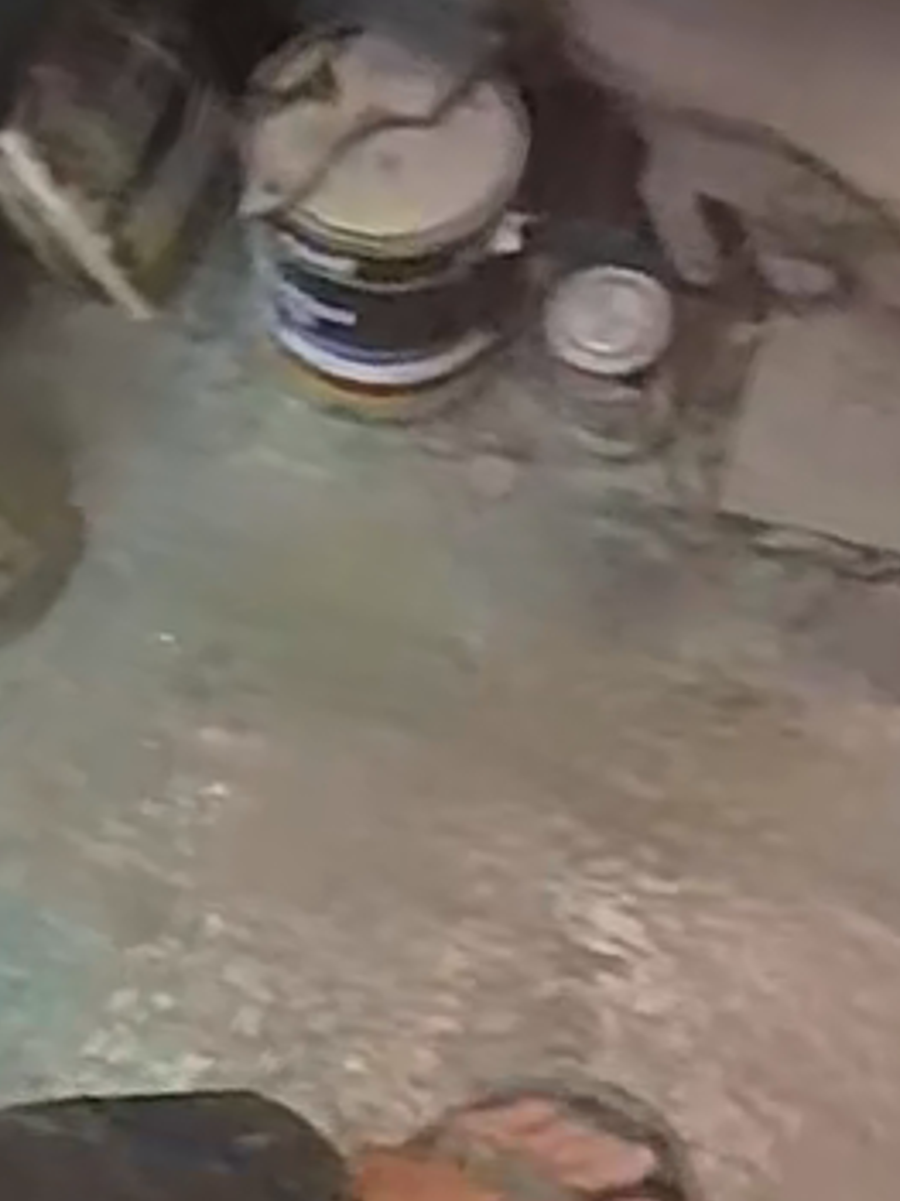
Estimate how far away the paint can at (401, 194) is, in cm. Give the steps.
Edges: (385, 28), (385, 409)
Actual size ≈ 24.3 cm
Size in pixels = 409 - 28 = 381 px
Focal length ≈ 2020 px
Depth = focal length * actual size / size in pixels = 2020 * 24.3 / 381 = 128.8 cm
